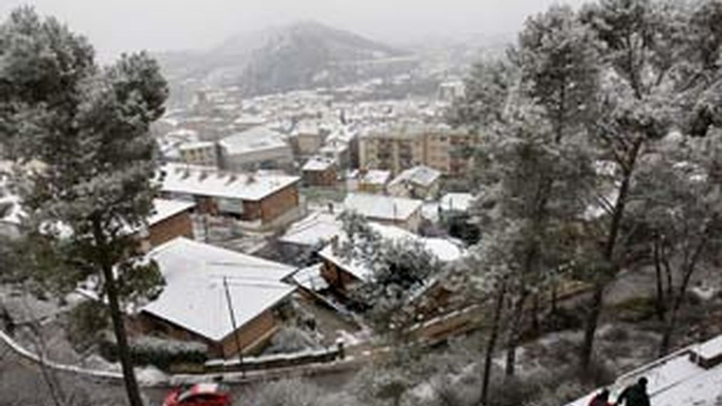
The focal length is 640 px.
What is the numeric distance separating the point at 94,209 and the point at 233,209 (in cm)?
2854

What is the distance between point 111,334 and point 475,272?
1306 centimetres

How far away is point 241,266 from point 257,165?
48.6 m

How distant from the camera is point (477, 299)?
13.4 meters

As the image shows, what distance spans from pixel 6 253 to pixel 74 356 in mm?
5386

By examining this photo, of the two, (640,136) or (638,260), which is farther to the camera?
(638,260)

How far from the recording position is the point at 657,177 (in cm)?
1278

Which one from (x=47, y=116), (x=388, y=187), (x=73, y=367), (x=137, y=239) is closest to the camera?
(x=47, y=116)

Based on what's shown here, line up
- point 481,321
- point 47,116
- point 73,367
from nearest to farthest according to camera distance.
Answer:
point 47,116, point 481,321, point 73,367

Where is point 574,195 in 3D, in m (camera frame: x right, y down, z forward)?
(3.98, -0.15, 11.85)

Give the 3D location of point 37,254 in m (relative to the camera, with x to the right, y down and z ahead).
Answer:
(-5.74, 0.92, 11.29)

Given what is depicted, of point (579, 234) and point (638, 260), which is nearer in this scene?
point (579, 234)

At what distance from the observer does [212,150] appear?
75.5 m

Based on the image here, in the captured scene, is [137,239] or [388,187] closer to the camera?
[137,239]

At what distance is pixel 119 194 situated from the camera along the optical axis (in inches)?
421

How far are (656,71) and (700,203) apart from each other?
2.69 meters

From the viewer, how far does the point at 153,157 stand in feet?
37.8

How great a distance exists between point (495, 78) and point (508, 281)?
410 cm

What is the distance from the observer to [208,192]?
129 ft

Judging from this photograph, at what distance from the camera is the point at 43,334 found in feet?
65.7

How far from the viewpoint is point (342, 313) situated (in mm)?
25047

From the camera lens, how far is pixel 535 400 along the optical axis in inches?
527

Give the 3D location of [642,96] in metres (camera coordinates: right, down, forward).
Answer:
(5.17, -1.95, 11.69)
